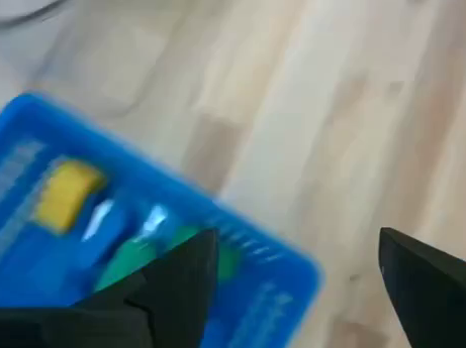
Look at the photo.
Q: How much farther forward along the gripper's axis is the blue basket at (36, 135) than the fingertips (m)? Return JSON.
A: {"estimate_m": 0.049}
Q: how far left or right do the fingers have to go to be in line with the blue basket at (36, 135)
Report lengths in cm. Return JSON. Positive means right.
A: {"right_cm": -11.6}
